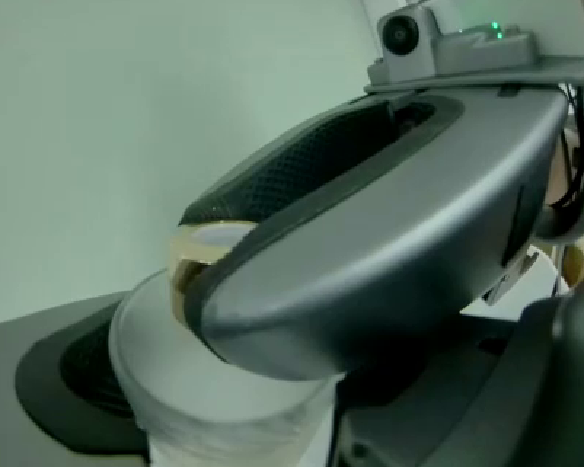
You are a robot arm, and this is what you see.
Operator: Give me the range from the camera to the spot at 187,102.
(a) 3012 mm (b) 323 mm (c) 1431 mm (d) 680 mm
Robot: (b) 323 mm
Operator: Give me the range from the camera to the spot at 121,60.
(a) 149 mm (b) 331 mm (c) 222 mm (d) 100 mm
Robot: (c) 222 mm
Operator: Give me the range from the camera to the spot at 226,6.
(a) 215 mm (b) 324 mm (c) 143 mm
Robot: (b) 324 mm
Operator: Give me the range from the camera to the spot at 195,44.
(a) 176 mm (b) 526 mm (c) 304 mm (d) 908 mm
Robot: (c) 304 mm
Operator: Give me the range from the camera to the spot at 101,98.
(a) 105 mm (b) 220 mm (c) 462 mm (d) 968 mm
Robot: (b) 220 mm
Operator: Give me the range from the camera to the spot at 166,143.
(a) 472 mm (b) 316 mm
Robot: (b) 316 mm
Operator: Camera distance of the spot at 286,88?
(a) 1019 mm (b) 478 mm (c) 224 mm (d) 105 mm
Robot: (b) 478 mm
